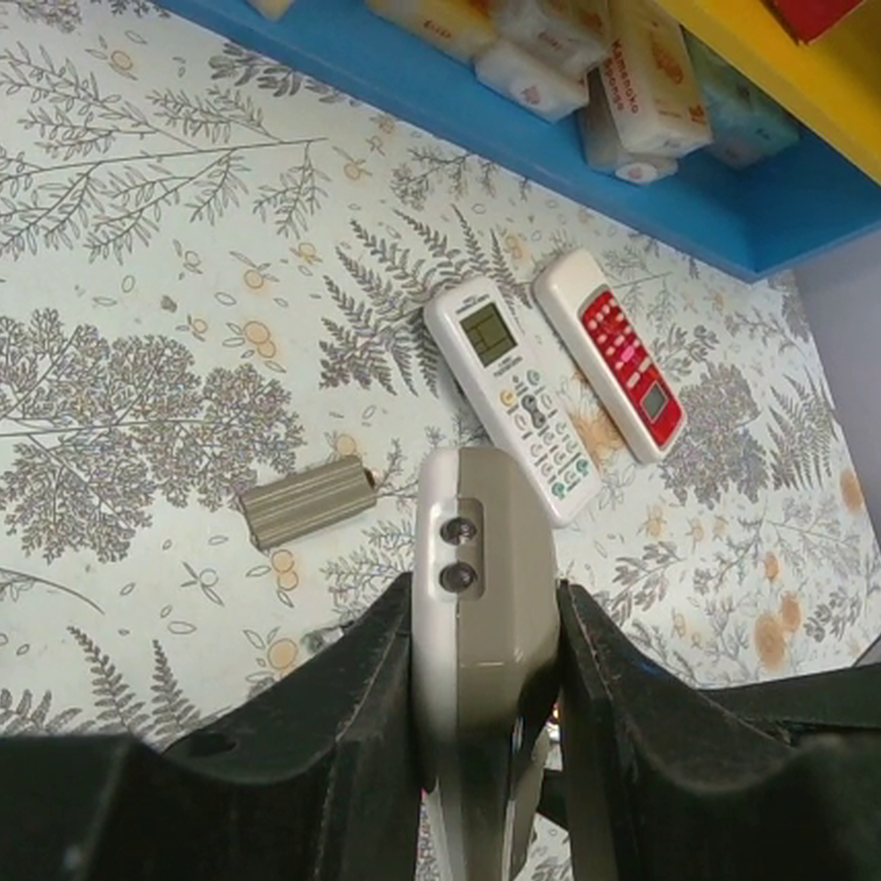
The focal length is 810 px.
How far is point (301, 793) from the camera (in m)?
0.06
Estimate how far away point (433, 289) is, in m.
0.41
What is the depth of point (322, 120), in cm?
38.2
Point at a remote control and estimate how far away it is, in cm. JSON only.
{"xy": [575, 297], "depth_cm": 46.3}
